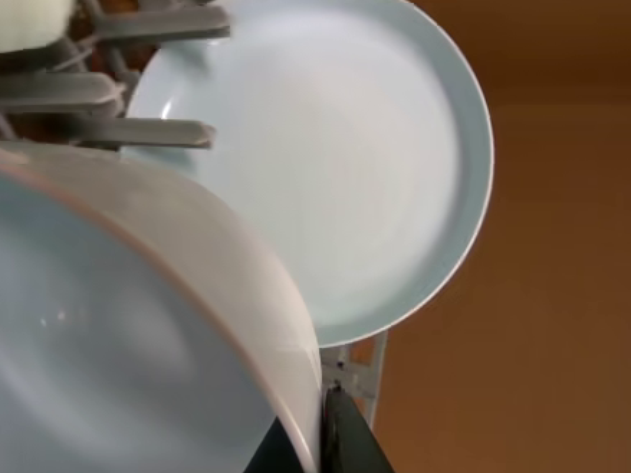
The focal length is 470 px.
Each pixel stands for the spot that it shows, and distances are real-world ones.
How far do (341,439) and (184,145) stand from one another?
0.579ft

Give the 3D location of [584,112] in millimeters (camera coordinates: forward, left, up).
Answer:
(625, -364, 167)

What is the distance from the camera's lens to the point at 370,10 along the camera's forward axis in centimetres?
23.9

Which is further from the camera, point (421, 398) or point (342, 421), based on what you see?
point (421, 398)

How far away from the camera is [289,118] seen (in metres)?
0.26

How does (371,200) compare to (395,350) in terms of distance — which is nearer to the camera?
(371,200)

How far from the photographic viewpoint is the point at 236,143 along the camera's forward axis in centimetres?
26.0

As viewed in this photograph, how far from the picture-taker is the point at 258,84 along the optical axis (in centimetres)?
25.8

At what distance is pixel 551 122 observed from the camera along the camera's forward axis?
0.64m

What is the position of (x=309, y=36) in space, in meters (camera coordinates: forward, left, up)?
(0.251, 0.003, 0.108)

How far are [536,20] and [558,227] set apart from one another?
256 mm

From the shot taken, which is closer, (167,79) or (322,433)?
(322,433)

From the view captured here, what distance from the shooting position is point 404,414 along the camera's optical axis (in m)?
0.62

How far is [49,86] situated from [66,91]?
1.0cm

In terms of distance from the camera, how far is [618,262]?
571 millimetres

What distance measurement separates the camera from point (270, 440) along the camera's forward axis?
69mm

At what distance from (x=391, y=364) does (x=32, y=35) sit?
1.951 ft

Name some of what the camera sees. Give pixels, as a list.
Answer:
- light blue bowl [51,338]
